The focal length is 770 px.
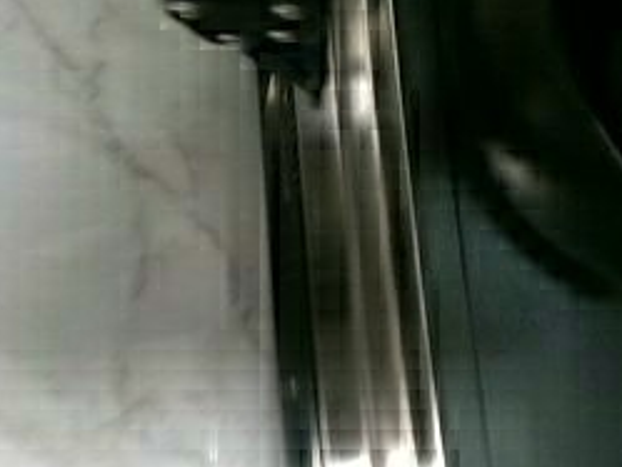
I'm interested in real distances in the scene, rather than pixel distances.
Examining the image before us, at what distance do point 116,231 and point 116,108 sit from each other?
0.037 m

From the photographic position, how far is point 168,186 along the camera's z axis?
0.230 metres

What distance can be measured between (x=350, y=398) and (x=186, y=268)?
0.210 feet

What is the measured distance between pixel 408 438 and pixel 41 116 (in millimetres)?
133

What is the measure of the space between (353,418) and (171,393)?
0.054m

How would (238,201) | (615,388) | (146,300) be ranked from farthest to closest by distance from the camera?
(615,388) → (238,201) → (146,300)

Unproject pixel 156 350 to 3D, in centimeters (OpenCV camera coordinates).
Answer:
(-4.4, 3.3, 21.8)

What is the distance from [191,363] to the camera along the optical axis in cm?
22.1

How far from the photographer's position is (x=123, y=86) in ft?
0.757

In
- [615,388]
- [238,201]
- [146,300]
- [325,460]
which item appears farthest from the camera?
[615,388]

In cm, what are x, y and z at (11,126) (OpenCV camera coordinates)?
(-8.2, -2.9, 21.3)

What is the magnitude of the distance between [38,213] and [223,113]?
0.065 m

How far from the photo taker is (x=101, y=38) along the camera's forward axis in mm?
231

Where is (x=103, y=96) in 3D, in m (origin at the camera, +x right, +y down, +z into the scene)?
(-0.061, -0.040, 0.227)

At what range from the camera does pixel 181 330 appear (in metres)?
0.222

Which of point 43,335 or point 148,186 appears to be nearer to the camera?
point 43,335

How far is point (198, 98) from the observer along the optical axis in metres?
0.241

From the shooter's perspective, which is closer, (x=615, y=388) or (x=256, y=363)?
(x=256, y=363)

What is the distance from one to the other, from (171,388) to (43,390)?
0.034 m

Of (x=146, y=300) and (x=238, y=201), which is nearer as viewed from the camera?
(x=146, y=300)

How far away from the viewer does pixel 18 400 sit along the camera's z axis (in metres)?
0.198

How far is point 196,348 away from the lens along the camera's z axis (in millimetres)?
223

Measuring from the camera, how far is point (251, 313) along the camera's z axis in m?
0.233
